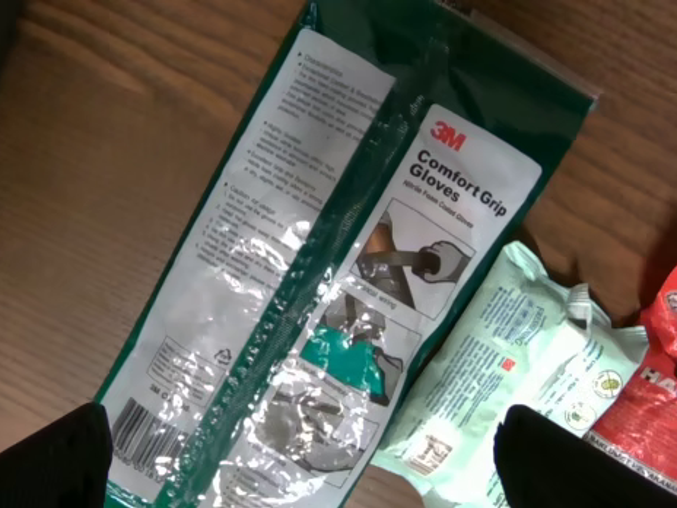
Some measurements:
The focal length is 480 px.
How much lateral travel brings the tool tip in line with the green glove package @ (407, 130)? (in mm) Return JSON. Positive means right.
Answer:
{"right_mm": 49}
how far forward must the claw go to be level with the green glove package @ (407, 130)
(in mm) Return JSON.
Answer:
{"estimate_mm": 145}
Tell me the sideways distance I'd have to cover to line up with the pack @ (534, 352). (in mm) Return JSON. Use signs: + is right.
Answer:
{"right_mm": 106}
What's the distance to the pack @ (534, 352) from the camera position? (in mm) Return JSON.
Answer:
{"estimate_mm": 212}
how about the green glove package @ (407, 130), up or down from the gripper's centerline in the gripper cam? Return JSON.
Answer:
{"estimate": "up"}
